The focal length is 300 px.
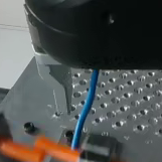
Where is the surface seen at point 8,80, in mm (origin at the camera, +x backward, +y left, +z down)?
(-1420, 329, -4)

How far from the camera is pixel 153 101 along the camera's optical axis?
0.996ft

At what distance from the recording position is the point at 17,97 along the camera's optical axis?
1.050 ft

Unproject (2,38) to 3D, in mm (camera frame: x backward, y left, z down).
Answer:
(-1674, 417, -225)

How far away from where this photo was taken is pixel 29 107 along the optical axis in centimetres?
30.9

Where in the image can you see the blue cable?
[85,111]

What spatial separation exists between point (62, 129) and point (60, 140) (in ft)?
0.048

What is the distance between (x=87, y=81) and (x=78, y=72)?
0.019 meters

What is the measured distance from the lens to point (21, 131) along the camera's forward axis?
0.285 m

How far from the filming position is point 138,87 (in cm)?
32.1

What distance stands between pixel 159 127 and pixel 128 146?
37 mm

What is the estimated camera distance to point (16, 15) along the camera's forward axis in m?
1.657

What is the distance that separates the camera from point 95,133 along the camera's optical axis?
0.274m

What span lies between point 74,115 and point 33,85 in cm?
6.5

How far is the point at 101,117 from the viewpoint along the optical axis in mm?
292
